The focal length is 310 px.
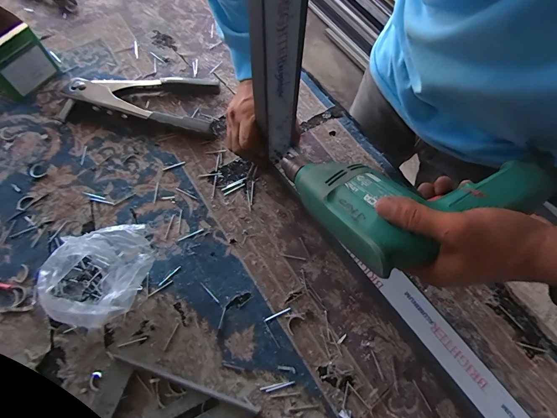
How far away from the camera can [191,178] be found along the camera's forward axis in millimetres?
474

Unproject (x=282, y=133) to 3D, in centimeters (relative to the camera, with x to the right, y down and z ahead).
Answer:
(0.6, -10.3, 43.1)

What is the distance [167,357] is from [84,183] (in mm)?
282

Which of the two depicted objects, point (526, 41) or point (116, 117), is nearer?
point (526, 41)

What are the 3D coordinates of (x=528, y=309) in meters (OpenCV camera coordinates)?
(0.330, 0.133, 0.415)

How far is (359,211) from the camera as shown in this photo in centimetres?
29.5

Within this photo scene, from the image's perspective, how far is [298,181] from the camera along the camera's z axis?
368 millimetres

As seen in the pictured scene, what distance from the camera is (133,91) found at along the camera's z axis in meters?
0.53

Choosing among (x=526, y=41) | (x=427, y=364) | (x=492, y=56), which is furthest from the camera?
(x=427, y=364)

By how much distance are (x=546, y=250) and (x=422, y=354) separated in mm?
221

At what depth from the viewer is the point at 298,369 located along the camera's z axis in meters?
0.38

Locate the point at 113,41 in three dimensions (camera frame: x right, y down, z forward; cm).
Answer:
(-30.5, -31.0, 58.2)

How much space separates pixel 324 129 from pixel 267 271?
251 mm

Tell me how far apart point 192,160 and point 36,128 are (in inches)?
10.34

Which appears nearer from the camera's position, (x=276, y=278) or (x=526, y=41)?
(x=526, y=41)

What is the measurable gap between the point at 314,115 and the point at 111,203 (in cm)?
34.9

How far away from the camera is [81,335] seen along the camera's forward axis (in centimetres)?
38.2

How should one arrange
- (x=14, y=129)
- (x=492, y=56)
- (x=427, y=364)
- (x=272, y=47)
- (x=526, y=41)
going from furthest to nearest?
(x=14, y=129) > (x=427, y=364) > (x=272, y=47) > (x=492, y=56) > (x=526, y=41)

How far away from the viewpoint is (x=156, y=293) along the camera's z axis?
407mm

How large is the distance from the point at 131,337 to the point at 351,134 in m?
0.43

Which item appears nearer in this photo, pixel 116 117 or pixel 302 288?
pixel 302 288

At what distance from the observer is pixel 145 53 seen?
575 mm

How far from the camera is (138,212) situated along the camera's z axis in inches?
17.74
